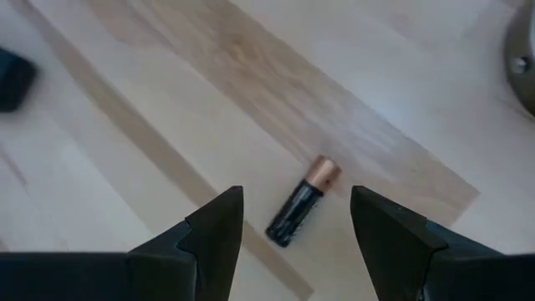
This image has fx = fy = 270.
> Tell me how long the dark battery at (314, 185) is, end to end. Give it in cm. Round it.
5 cm
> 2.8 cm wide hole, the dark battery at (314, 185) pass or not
Yes
